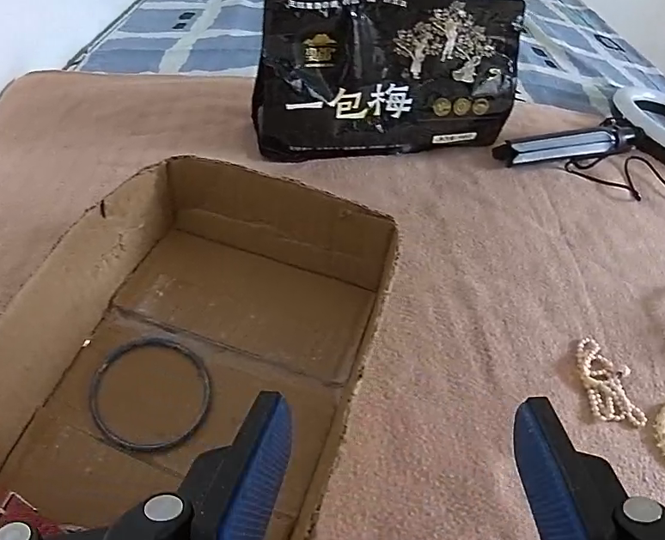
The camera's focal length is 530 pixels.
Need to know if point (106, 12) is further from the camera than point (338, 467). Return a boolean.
True
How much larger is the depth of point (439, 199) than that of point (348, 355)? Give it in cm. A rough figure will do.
13 cm.
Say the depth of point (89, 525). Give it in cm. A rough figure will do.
22 cm.
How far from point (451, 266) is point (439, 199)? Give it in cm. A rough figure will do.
8 cm.
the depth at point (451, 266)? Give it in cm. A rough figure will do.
37 cm.
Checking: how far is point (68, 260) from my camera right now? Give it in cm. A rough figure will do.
27 cm.
